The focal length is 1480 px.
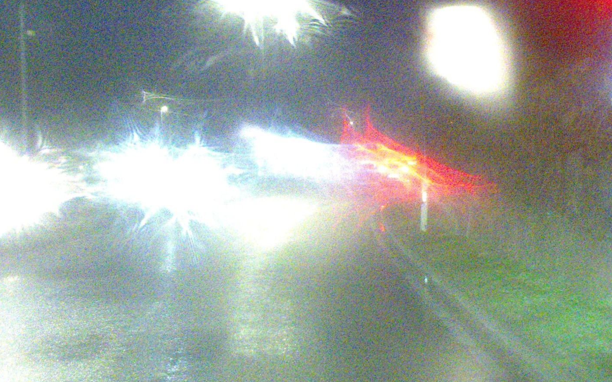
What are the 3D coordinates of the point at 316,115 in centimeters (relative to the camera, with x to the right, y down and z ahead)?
(50, -357, 7067)

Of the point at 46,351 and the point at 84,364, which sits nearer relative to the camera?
the point at 84,364

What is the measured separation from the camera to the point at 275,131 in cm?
7066

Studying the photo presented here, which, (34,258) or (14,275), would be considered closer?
(14,275)

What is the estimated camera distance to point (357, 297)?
686 inches

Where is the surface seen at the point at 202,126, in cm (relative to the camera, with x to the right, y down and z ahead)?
(-493, -305, 7043)

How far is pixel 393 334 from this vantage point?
13372 mm

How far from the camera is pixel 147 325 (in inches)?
552

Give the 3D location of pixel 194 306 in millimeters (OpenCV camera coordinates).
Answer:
(-1190, 1234, 15897)

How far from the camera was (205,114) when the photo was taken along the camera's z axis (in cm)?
7061

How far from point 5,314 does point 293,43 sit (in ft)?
185

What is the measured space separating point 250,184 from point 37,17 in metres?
37.6

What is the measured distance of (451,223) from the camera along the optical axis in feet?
94.9

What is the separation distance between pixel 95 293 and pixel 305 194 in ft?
177

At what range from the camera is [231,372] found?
35.5ft

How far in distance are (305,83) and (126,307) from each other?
55.3m

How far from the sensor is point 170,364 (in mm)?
11263

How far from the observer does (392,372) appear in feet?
35.2

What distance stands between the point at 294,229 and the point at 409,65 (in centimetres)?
4651

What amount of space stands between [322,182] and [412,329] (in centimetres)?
5690

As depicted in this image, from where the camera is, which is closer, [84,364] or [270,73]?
[84,364]

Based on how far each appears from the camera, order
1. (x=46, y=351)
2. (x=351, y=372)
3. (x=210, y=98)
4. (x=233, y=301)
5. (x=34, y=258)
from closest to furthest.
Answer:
(x=351, y=372), (x=46, y=351), (x=233, y=301), (x=34, y=258), (x=210, y=98)

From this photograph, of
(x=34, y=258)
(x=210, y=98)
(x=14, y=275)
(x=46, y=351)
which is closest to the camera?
(x=46, y=351)
